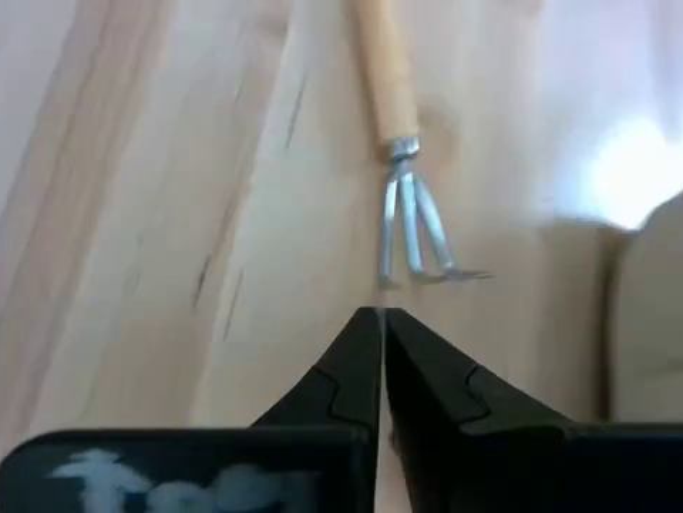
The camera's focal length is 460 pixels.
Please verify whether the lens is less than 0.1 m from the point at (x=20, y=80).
No.

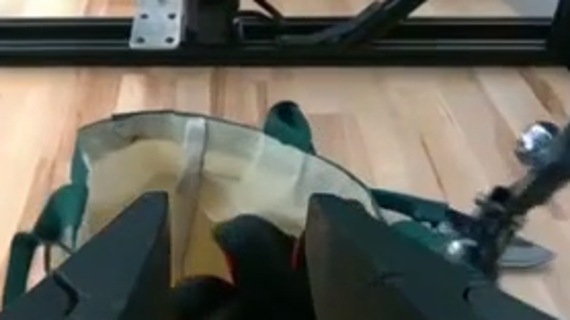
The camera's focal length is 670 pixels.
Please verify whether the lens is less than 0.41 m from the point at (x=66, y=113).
No.

